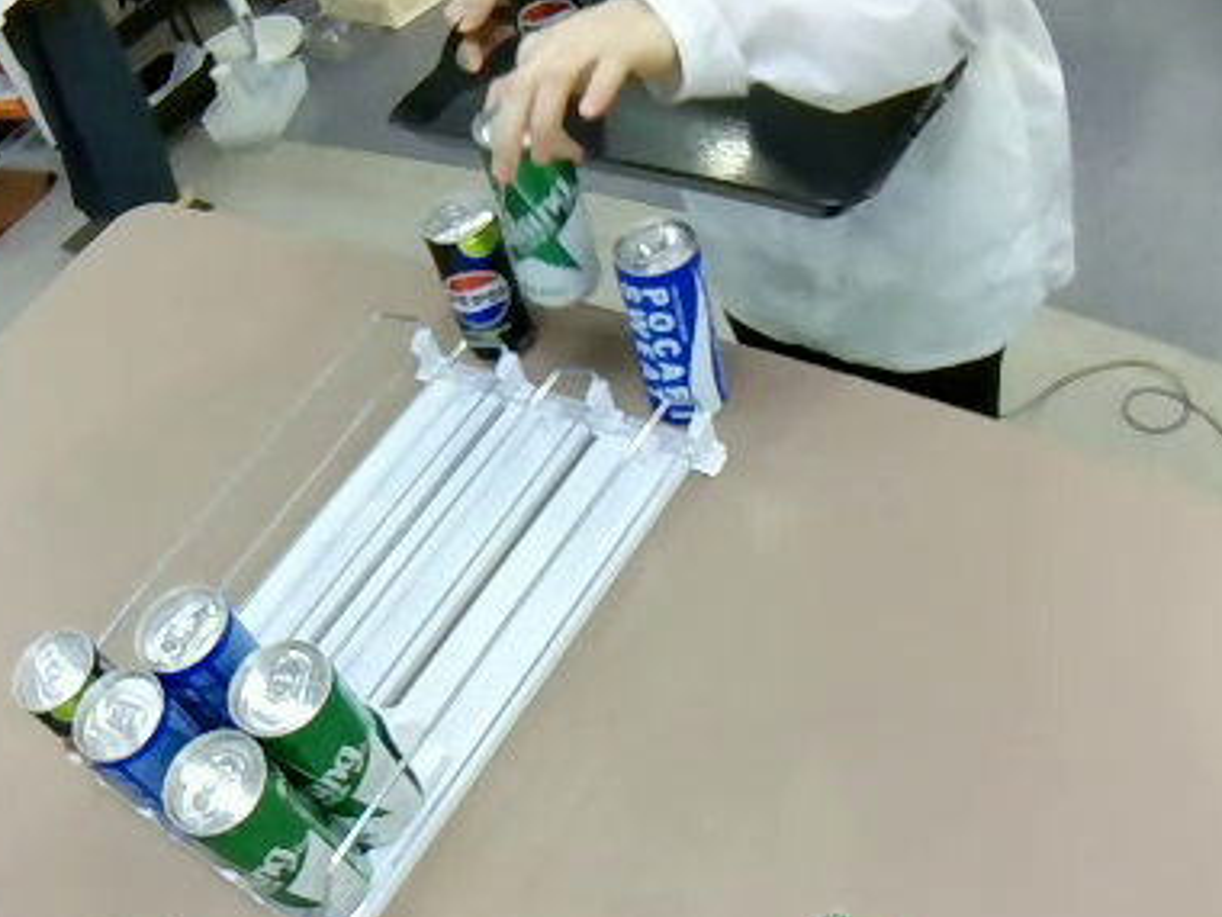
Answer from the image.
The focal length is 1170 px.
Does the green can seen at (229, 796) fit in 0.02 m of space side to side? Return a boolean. False
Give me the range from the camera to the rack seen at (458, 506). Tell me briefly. 0.742 m from the camera.
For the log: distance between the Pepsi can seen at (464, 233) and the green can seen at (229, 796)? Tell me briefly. Estimated: 0.407 m.
